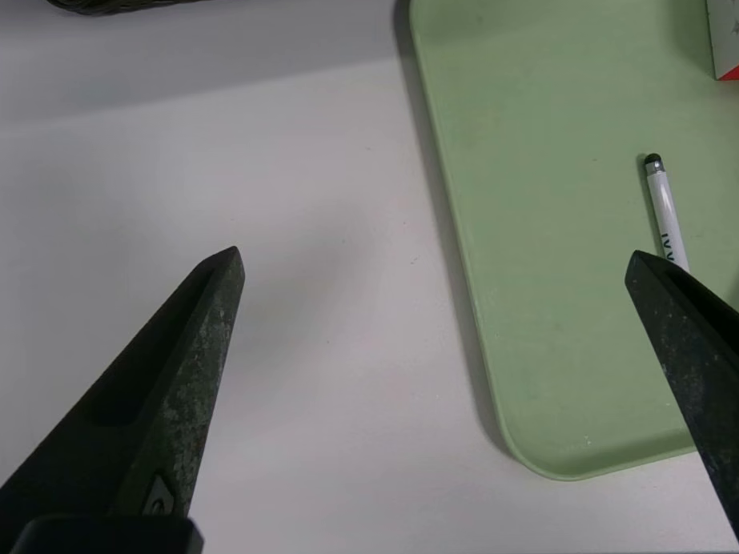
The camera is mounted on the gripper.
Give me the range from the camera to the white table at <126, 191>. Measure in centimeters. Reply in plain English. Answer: The distance between the lens and the white table at <126, 191> is 26.5 centimetres.
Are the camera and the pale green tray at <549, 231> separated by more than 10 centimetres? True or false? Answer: true
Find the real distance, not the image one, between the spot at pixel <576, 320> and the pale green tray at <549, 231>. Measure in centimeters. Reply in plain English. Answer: Between the spot at pixel <576, 320> and the pale green tray at <549, 231>, the distance is 4.7 centimetres.
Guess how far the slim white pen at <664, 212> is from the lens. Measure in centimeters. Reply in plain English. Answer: The depth of the slim white pen at <664, 212> is 25.5 centimetres.
